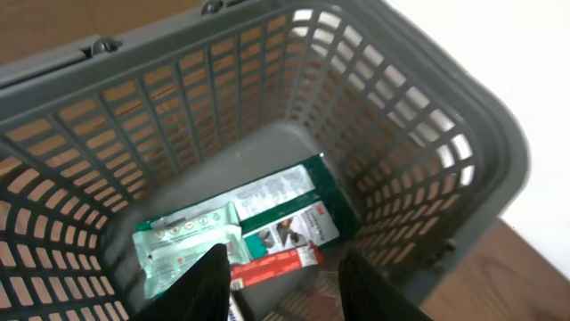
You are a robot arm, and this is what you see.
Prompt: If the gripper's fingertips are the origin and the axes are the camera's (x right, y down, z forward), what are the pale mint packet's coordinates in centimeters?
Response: -14.6, 7.7, 26.9

